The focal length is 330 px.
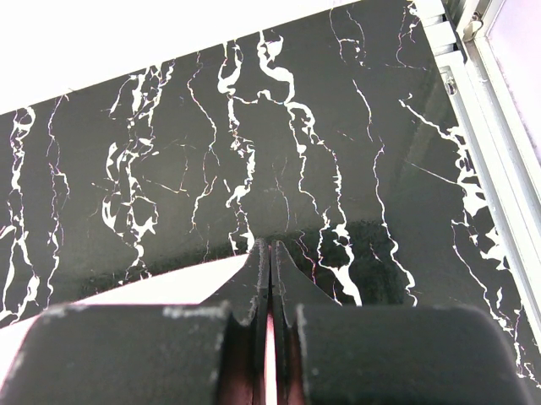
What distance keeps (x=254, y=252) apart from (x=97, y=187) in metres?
0.219

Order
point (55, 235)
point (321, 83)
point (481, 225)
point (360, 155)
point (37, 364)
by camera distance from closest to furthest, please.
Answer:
point (37, 364) < point (481, 225) < point (360, 155) < point (321, 83) < point (55, 235)

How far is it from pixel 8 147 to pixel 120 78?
13.3 cm

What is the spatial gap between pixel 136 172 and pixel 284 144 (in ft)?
0.426

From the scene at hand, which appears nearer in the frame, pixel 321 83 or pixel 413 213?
pixel 413 213

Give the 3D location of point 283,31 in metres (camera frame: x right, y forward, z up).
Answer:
(0.008, 0.285, 0.151)

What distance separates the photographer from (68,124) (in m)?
0.314

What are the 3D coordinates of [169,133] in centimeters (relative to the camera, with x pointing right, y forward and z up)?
(-9.0, 28.4, 6.2)

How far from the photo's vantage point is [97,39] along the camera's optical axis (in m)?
0.274

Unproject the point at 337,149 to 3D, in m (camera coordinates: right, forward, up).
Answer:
(0.047, 0.245, 0.042)

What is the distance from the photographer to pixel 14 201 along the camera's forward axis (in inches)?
12.03

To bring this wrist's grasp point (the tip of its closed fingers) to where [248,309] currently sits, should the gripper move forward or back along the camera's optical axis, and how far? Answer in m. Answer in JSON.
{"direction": "back", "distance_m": 0.070}

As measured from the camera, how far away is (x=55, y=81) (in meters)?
0.310

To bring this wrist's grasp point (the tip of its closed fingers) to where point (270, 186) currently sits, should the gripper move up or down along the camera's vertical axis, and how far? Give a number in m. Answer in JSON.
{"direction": "up", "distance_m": 0.035}

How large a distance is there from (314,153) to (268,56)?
10.0 cm

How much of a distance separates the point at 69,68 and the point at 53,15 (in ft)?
0.189

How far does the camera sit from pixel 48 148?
312 mm

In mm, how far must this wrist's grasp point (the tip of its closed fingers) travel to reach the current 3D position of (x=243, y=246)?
96

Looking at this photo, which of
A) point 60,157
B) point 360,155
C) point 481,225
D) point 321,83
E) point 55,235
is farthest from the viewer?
point 60,157

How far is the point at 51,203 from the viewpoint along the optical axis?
0.967 ft

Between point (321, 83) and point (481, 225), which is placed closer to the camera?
point (481, 225)

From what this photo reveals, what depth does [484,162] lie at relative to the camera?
0.776ft

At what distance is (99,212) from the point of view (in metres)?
0.281

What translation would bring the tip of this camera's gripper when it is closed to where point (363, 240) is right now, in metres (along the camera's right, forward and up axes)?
(0.063, 0.075, -0.004)

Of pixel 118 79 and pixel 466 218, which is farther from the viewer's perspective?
pixel 118 79

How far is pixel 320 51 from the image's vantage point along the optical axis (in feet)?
0.887
